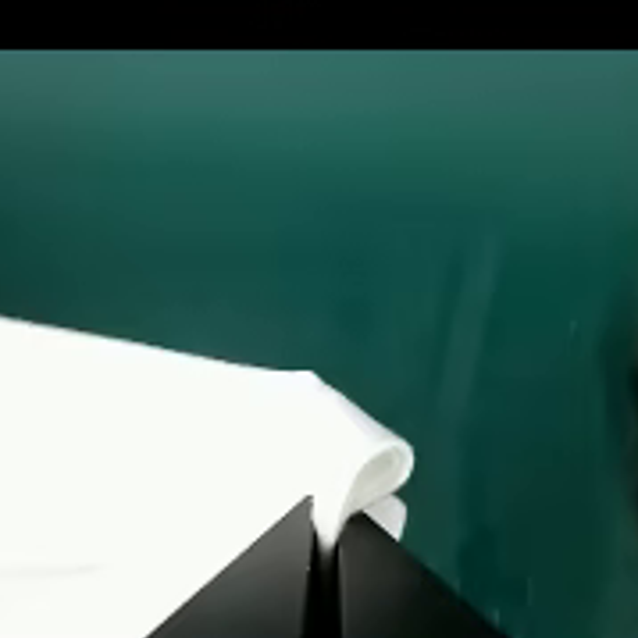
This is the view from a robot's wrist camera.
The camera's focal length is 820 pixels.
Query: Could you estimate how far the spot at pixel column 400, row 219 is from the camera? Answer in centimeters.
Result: Maybe 58.6 centimeters.
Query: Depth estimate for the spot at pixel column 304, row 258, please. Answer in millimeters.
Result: That's 581 millimeters.
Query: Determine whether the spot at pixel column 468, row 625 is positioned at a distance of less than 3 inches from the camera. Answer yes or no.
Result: No
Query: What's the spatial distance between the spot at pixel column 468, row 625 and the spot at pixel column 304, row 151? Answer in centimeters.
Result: My estimate is 51.8 centimeters.
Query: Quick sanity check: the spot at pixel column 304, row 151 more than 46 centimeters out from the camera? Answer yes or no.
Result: Yes
